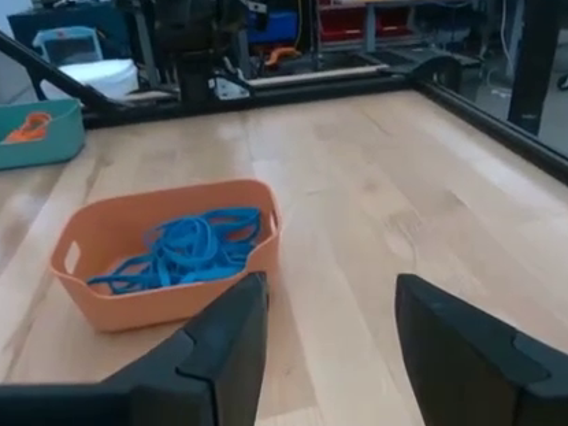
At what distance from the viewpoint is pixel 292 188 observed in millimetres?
478

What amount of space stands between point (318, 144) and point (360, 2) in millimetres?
2882

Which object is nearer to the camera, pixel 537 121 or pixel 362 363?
pixel 362 363

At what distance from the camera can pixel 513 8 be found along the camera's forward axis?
321.4 centimetres

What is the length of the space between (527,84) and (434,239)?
168.5cm

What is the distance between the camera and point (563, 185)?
0.44m

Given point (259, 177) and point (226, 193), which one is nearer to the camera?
point (226, 193)

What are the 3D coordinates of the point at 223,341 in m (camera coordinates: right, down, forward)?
(-0.009, 0.020, 0.070)

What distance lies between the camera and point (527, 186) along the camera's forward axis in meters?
0.44

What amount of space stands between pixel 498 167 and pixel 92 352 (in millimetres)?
429

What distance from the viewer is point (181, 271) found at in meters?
0.32

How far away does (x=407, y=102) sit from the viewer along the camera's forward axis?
2.299ft

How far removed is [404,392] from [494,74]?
11.811ft

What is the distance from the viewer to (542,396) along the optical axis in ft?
0.18

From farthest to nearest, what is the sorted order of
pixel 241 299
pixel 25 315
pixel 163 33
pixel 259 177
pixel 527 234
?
1. pixel 163 33
2. pixel 259 177
3. pixel 527 234
4. pixel 25 315
5. pixel 241 299

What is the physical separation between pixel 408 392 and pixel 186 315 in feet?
0.49

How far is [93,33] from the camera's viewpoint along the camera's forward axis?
286.3 centimetres

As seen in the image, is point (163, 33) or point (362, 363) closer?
point (362, 363)

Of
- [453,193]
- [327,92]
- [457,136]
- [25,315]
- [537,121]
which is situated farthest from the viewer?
[537,121]

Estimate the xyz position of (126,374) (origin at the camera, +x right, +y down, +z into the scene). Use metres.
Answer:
(-0.022, 0.022, 0.061)

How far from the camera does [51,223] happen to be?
0.45 metres

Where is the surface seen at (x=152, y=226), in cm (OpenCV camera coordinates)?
(-10.4, 1.1, 35.6)

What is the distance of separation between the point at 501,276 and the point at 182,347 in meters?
0.32
